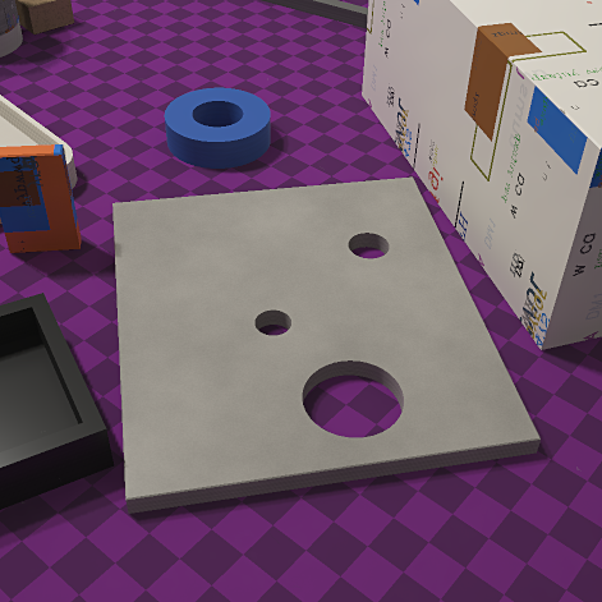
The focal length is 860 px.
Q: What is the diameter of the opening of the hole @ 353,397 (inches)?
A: 1.8 in
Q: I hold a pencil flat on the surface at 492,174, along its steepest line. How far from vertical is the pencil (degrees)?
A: 0 deg
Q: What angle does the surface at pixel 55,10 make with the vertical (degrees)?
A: 0 deg
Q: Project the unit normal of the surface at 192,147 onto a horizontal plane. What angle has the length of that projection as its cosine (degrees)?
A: 0 deg
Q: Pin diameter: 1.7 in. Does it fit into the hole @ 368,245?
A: no
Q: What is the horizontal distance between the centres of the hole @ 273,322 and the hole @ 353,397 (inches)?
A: 2.4 in
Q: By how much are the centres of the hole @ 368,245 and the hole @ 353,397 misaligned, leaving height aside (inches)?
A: 4.3 in
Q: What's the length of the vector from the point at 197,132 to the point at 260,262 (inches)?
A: 4.7 in
